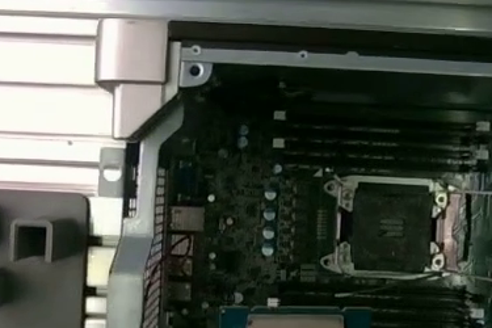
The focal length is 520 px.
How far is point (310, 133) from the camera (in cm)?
38.6
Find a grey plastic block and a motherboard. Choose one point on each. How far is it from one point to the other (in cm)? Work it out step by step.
Grey plastic block: at (49, 240), depth: about 36.6 cm
Motherboard: at (428, 218), depth: about 38.5 cm
Gap in the image plane: about 27.3 cm
Depth gap = 38.5 - 36.6 = 1.9 cm
Straight-line distance = sqrt(gap in the image plane^2 + depth gap^2) = sqrt(27.3^2 + 1.9^2) = 27.4 cm
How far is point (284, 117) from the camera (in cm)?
37.5
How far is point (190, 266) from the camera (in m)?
0.38
